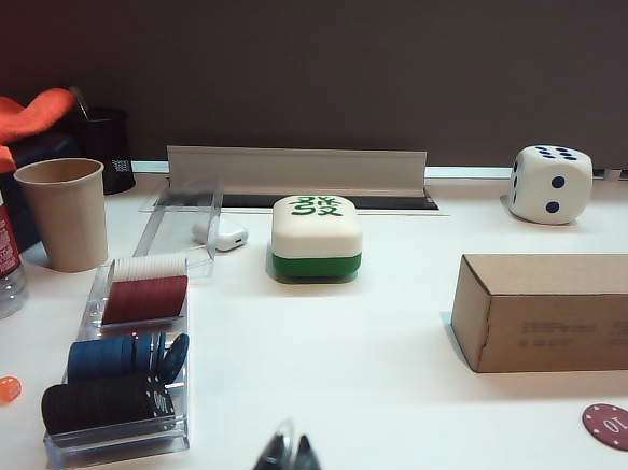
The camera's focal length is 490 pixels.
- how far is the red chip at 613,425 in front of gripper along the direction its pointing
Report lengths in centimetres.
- Something like 16.6 centimetres.
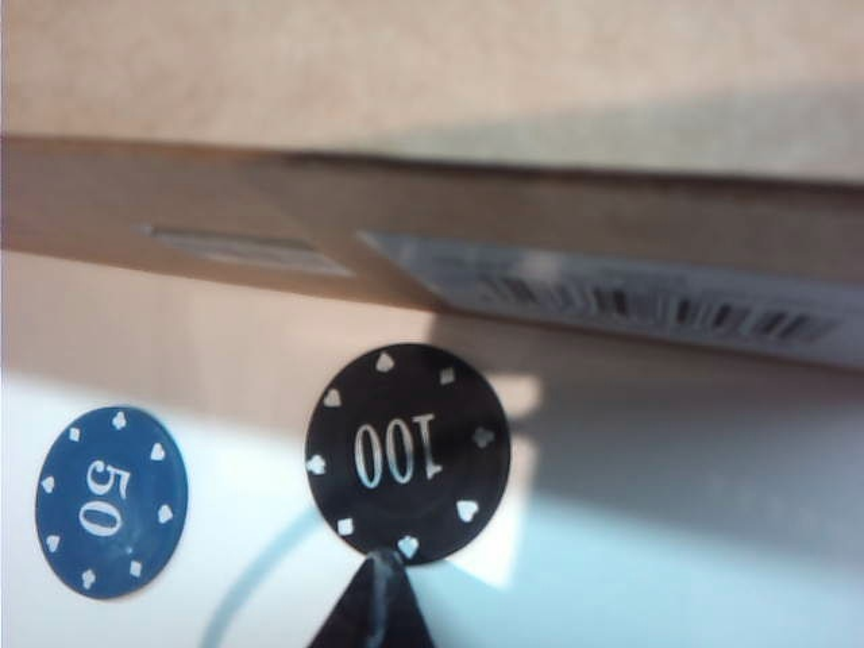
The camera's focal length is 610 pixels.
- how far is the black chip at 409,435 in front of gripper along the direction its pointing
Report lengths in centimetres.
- Something like 2.1 centimetres.
